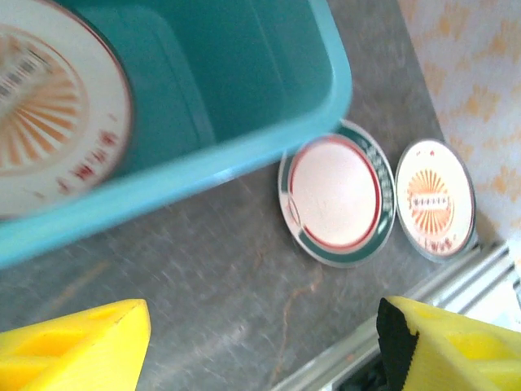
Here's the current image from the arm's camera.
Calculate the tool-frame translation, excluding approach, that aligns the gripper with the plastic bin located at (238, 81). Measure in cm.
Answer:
The gripper should go 2.1 cm left and 4.1 cm up.
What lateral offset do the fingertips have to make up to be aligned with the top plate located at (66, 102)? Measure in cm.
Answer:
15.5 cm left, more or less.
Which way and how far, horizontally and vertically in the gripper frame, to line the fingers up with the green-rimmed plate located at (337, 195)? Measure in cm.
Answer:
You'd move 9.6 cm right and 10.3 cm down.
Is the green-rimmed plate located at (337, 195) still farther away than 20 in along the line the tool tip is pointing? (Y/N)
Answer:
N
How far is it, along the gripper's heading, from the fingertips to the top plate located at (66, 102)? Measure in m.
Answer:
0.188 m more.
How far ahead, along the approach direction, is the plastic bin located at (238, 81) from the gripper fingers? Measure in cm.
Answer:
Approximately 22.5 cm.
